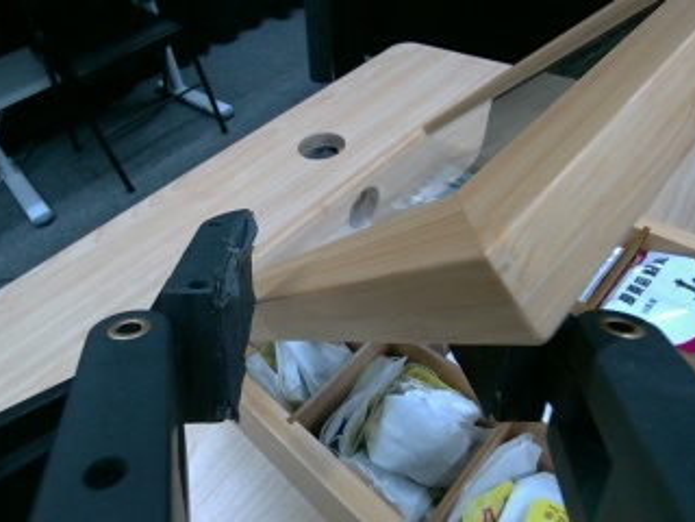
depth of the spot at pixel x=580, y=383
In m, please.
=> 0.073 m
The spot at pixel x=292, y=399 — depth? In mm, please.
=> 236 mm
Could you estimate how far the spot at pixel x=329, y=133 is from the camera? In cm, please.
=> 50.8 cm
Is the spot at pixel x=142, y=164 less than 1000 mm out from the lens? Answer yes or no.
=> no
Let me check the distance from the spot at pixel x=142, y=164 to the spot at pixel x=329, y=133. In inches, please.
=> 57.3 in
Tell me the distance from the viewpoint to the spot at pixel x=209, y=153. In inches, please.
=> 68.5 in
